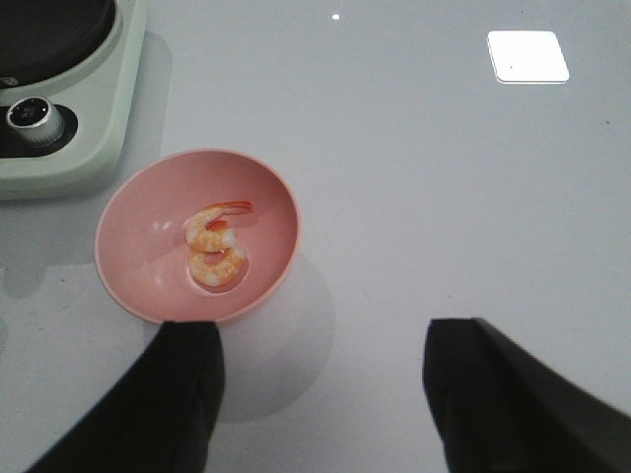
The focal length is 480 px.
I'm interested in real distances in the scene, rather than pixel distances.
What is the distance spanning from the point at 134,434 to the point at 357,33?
49.4 centimetres

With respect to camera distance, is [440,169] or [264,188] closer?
[264,188]

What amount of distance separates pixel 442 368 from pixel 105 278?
0.255 m

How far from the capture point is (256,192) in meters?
0.366

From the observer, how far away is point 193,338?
0.312 feet

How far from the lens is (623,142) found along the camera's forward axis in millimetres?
429

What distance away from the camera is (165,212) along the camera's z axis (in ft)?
1.189

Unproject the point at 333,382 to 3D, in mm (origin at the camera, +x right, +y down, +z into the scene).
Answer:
(14, 107, 330)

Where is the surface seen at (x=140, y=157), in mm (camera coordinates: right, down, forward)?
(-150, -59, 427)

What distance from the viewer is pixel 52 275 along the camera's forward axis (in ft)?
1.217

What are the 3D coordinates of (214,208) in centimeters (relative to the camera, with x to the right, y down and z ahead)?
(-7.6, -1.3, 37.4)

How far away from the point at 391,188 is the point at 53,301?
0.275m

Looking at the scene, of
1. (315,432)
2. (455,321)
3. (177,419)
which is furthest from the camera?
(315,432)

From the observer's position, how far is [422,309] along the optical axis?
0.354 m

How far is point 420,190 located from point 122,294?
0.796ft

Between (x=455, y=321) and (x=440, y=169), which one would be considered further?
(x=440, y=169)

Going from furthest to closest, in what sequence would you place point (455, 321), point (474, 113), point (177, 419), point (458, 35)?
point (458, 35)
point (474, 113)
point (455, 321)
point (177, 419)

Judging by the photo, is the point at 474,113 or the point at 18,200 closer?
the point at 18,200

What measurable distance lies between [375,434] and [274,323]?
0.099 metres

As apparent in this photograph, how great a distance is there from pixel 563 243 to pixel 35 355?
397 millimetres

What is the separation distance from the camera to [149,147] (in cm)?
43.2

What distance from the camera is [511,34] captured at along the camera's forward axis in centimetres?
50.2

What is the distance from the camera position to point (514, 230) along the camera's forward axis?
387mm
